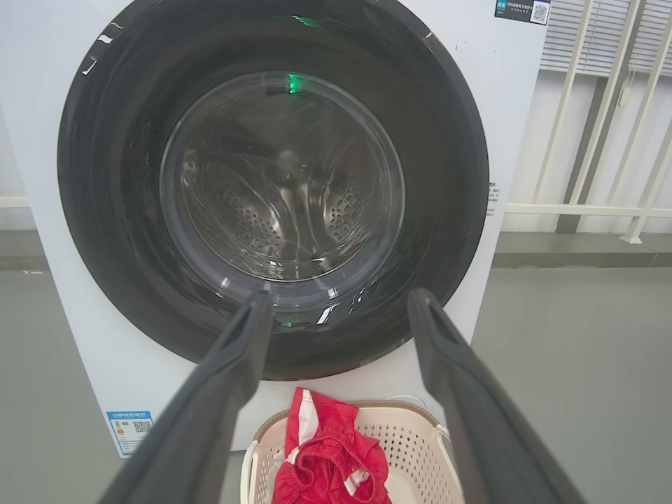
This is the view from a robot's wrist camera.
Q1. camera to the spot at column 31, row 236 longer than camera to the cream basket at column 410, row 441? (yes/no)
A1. Yes

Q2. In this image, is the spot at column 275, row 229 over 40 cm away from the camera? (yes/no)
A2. Yes

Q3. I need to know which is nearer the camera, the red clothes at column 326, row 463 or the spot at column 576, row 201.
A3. The red clothes at column 326, row 463 is closest.

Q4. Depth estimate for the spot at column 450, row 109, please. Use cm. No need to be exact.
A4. 40 cm or so.

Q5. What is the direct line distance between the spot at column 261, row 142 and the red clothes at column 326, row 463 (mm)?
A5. My estimate is 478 mm.

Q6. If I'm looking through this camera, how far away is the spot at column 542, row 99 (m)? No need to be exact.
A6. The camera is 1.43 m from the spot at column 542, row 99.

